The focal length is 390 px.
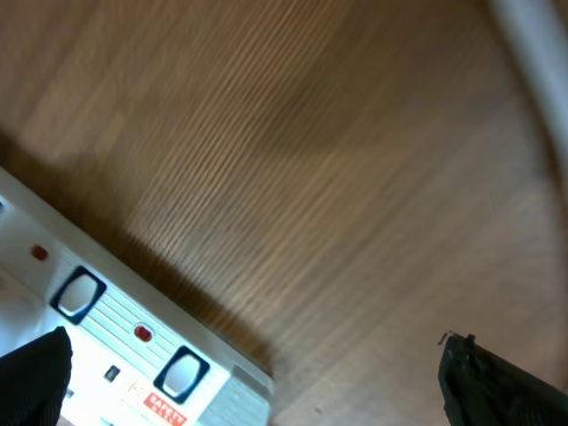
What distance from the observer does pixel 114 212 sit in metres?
0.166

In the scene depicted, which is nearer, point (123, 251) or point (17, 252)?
point (17, 252)

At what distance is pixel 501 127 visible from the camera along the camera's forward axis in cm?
14.9

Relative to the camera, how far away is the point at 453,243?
159mm

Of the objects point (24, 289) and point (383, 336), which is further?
point (383, 336)

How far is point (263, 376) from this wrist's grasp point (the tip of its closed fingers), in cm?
8.7

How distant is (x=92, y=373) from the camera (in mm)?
155

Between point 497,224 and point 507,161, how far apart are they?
2.5 centimetres

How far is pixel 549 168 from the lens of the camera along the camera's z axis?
15.0 centimetres

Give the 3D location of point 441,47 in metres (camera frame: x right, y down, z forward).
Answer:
(0.058, -0.061, 0.144)

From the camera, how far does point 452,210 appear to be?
0.513 ft

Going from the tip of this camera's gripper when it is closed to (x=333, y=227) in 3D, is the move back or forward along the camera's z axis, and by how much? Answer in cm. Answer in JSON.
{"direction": "forward", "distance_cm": 6.6}

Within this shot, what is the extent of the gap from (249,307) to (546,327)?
123mm

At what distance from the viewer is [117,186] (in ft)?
0.537

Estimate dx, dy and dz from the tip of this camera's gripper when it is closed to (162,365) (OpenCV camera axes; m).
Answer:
(-0.043, 0.028, 0.060)

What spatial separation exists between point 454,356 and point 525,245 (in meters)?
0.088

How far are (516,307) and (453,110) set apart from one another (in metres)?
0.084

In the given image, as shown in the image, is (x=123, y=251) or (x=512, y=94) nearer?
(x=512, y=94)

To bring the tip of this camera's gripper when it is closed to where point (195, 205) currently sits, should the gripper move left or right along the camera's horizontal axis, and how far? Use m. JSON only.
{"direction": "left", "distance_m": 0.031}

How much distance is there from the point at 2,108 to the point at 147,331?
0.384ft

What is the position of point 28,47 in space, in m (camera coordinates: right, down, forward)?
(-0.108, -0.070, 0.154)

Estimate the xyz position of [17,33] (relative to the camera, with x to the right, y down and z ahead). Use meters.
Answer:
(-0.113, -0.076, 0.153)

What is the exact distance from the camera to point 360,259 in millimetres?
163

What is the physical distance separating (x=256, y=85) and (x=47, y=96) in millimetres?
91

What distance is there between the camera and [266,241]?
0.164 m
